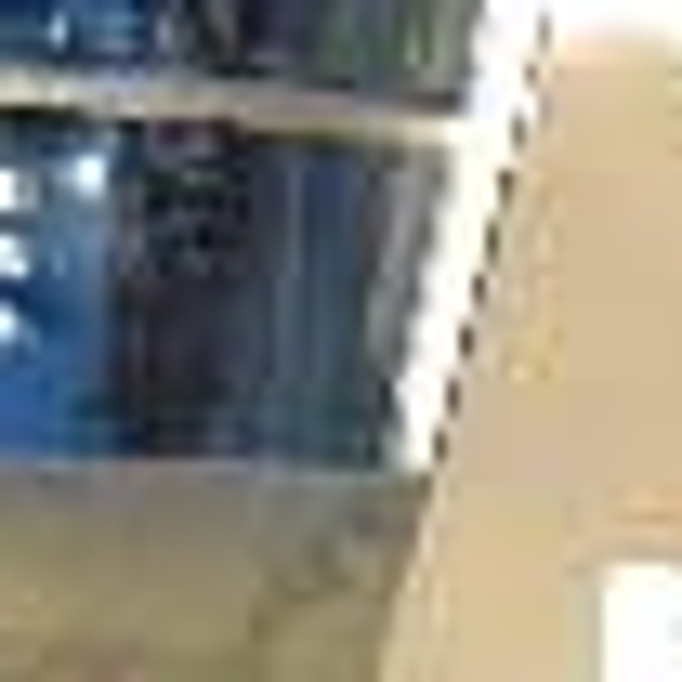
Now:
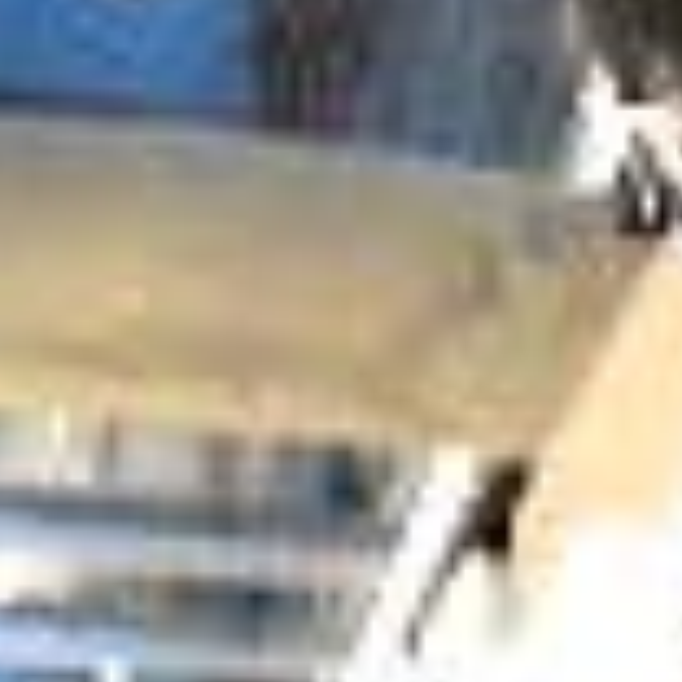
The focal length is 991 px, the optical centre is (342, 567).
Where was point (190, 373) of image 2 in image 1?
[60, 677]
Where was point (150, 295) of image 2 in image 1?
[21, 606]
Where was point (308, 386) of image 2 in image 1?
[170, 680]
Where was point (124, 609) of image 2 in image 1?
out of view
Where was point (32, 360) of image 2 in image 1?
out of view
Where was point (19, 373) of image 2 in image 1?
out of view
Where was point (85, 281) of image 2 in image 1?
out of view
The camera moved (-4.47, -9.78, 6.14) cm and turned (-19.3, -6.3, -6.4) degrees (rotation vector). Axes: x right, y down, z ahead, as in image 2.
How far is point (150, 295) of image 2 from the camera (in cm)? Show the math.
Match in image 1: (21, 606)
Lens distortion: too large to triangulate
Depth ≈ 167.9 cm
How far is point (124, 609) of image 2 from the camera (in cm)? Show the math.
Match in image 1: out of view, so can't triangulate
Depth ≈ 435.6 cm
